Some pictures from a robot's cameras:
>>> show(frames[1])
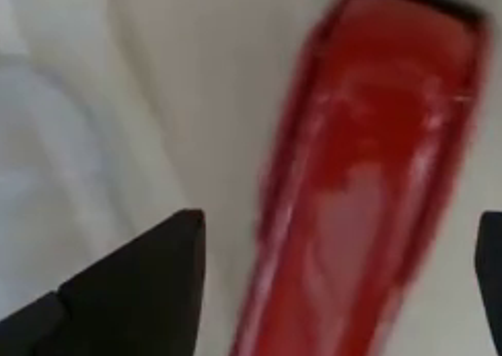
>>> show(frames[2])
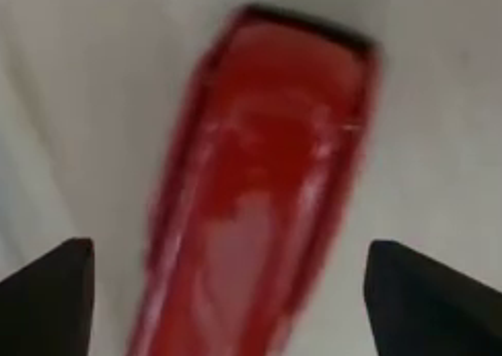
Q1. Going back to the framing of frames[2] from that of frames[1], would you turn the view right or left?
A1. right

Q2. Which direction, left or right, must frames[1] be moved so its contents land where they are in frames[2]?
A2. left

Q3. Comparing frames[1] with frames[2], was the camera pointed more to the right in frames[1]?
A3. no

